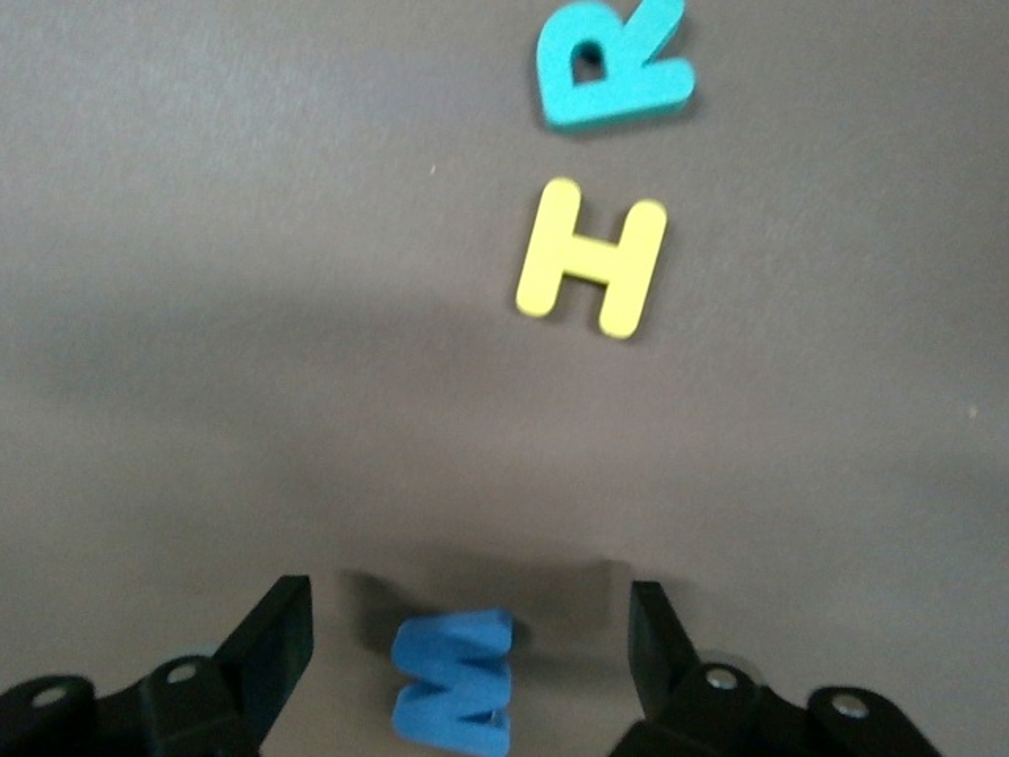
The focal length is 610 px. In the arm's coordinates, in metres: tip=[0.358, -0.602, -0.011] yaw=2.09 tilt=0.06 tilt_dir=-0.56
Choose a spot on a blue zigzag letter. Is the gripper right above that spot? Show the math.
Blue zigzag letter: at (453, 708)
Where the gripper would land: (471, 616)
Offset right in the image ~ -0.003 m
Offset up in the image ~ -0.018 m
Image right, in the arm's axes = (cos(yaw), sin(yaw)) = (cos(2.09), sin(2.09)) = (-0.496, 0.868)
Image up, in the arm's axes = (-sin(yaw), cos(yaw)) = (-0.868, -0.496)
Move = offset right * image right + offset up * image up = -0.003 * (-0.496, 0.868) + (-0.018) * (-0.868, -0.496) = (0.017, 0.006) m
Goal = tip + move = (0.358, -0.602) + (0.017, 0.006) = (0.375, -0.596) m
Length of the move = sqrt(0.017**2 + 0.006**2) = 0.018 m
Lined up (within 0.02 m)? 0.018 < 0.02, so yes
